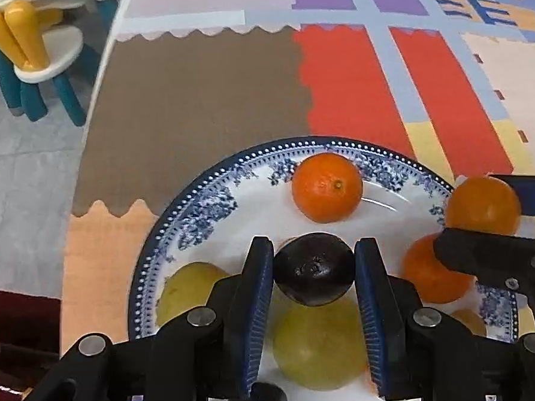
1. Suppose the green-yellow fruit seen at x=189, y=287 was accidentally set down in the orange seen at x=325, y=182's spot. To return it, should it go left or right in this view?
left
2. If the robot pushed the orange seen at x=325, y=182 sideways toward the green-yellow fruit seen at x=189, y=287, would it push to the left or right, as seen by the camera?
left
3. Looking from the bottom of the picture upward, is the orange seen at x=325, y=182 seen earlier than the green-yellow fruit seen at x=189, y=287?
no
